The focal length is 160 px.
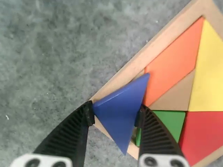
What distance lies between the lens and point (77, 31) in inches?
4.44

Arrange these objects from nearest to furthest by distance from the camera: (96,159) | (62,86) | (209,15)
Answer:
(209,15) < (62,86) < (96,159)

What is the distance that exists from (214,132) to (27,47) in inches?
6.45

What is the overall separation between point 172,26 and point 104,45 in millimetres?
48

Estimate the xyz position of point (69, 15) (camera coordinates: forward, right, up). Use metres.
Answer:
(0.109, -0.031, 0.047)

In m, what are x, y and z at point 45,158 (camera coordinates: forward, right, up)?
(0.073, -0.032, -0.035)

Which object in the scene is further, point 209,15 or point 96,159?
point 96,159

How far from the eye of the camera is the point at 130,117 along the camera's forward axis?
11.8cm

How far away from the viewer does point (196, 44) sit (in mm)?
108

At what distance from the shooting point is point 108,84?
4.72 inches

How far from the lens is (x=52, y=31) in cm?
11.3

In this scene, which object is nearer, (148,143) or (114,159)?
(148,143)

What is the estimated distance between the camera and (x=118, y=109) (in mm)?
115

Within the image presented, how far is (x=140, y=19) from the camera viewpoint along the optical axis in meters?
0.110

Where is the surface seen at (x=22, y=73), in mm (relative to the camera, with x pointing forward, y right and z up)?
(123, -72, 8)

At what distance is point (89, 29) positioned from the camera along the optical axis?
4.42 inches

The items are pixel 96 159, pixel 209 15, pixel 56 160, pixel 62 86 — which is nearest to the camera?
pixel 56 160

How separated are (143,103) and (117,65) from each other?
0.117ft

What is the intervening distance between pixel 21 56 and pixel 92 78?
0.055 m

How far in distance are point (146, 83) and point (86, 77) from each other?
4.7 centimetres

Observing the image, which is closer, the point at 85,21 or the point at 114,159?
the point at 85,21

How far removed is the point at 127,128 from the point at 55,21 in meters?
0.094

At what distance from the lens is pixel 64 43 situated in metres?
0.116
